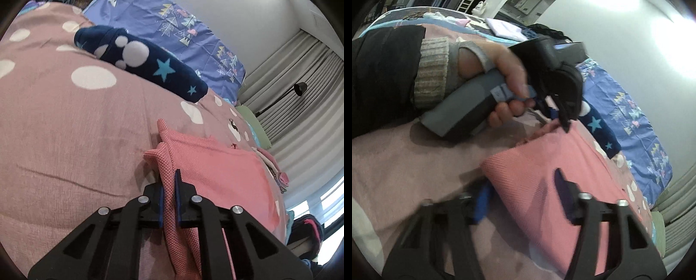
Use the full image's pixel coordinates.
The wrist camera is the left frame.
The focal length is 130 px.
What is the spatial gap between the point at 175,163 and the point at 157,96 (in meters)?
0.138

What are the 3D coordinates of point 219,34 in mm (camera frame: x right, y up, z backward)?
(478, 1029, -924)

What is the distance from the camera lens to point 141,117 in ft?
0.526

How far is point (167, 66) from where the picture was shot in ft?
0.908

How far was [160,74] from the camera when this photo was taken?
0.924 ft

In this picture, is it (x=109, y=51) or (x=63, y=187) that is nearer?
(x=63, y=187)

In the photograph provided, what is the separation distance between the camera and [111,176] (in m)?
0.093

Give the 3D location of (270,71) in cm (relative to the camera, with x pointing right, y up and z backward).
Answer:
(127.0, 85.9, -115.1)

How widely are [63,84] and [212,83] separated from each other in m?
1.087

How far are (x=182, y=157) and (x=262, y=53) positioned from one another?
1911mm

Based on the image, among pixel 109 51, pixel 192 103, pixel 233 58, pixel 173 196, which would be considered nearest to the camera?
pixel 173 196

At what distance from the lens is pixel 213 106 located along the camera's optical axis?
595 millimetres

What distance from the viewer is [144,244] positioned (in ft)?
0.236

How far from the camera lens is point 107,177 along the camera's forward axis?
0.297ft

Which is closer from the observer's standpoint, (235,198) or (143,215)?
(143,215)

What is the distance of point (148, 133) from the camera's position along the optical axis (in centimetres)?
15.1

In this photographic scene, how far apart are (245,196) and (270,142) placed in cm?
128.8

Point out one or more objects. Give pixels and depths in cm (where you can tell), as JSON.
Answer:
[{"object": "mauve polka-dot bedspread", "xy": [64, 140], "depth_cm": 8.0}, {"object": "pink knit garment", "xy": [215, 168], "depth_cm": 16.7}, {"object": "green pillow", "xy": [255, 124], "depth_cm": 109.6}, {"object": "black floor lamp", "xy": [298, 88]}]
